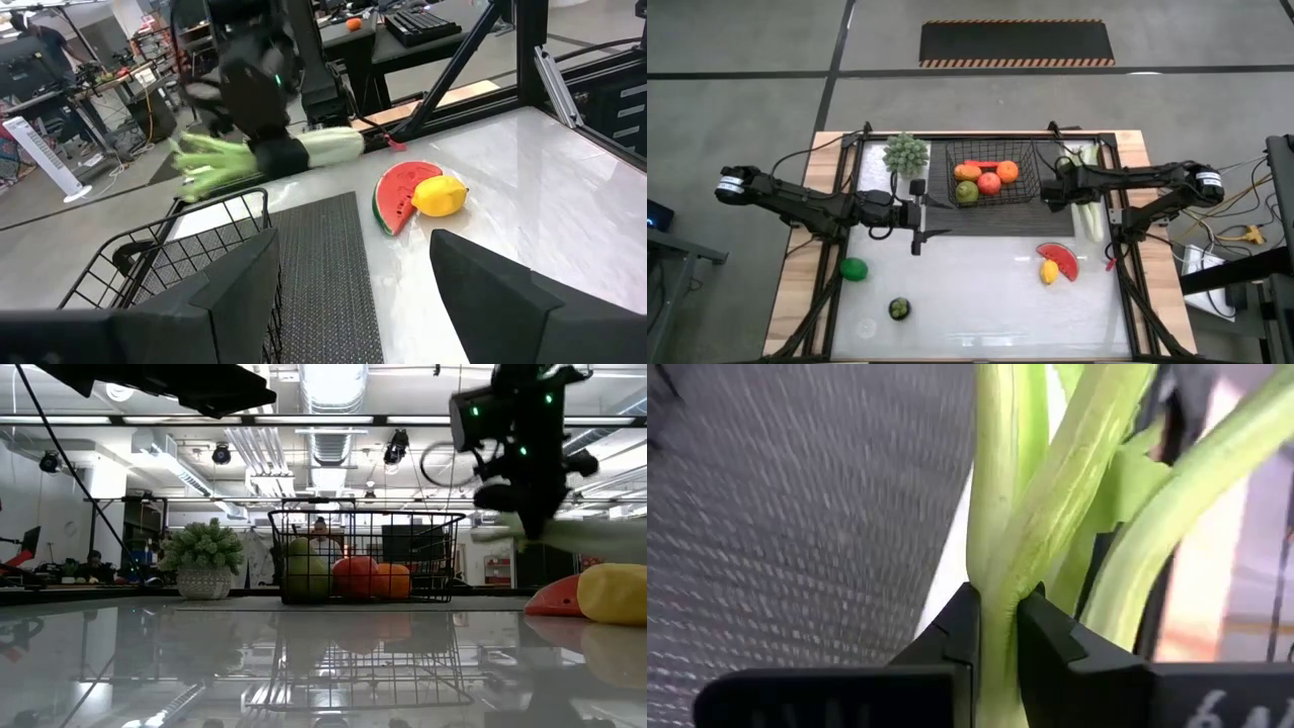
| fingertip distance (the celery at (324, 147)) (millimetres) | 318 |
